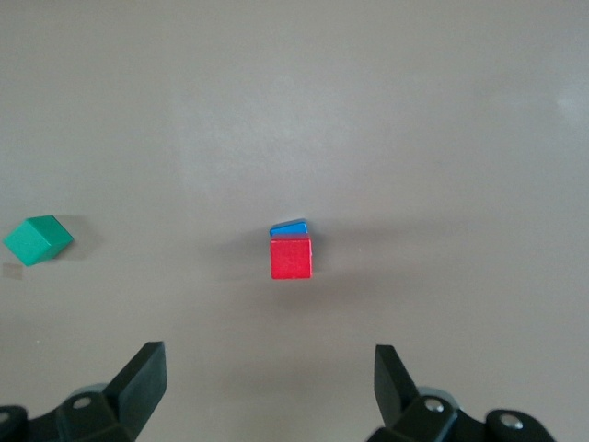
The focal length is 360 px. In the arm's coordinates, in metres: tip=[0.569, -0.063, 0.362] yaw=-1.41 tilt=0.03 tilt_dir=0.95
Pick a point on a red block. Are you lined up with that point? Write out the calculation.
Red block: at (291, 255)
Where the gripper would land: (290, 250)
Gap right in the image ≈ 0.001 m
Gap up in the image ≈ -0.006 m
Image right, in the arm's axes = (cos(yaw), sin(yaw)) = (cos(-1.41), sin(-1.41)) = (0.160, -0.987)
Image up, in the arm's axes = (-sin(yaw), cos(yaw)) = (0.987, 0.160)
Move = gap right × image right + gap up × image up = 0.001 × (0.160, -0.987) + (-0.006) × (0.987, 0.160) = (-0.006, -0.002) m
Goal = tip + move = (0.569, -0.063) + (-0.006, -0.002) = (0.563, -0.065) m
Distance to move = √((-0.006)² + (-0.002)²) = 0.006 m
Lined up (within 0.02 m)? 0.006 < 0.02, so yes
